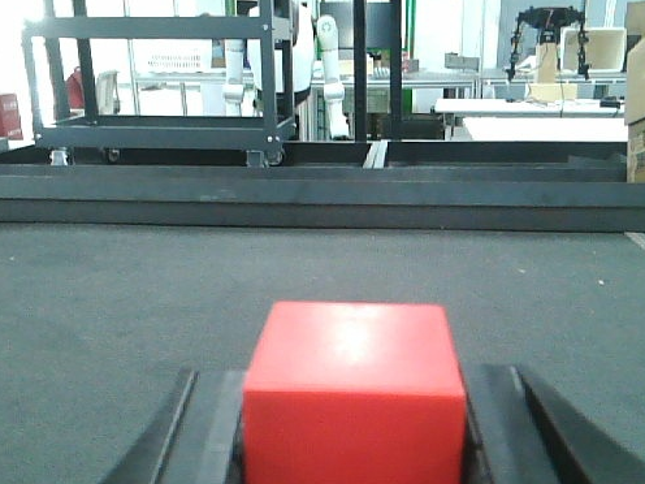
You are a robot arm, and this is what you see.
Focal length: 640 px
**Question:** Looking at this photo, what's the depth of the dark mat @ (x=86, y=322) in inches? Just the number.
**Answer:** 28.0

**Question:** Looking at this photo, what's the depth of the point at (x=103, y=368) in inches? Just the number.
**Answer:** 24.0

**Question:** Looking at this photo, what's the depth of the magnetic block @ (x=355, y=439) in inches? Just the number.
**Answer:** 3.5

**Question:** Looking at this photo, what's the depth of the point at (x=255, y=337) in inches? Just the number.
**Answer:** 26.3

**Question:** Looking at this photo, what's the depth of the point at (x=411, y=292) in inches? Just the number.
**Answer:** 30.4

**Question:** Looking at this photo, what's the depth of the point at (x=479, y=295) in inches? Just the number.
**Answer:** 29.7

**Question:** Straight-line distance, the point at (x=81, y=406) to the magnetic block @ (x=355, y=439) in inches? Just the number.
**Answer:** 20.3

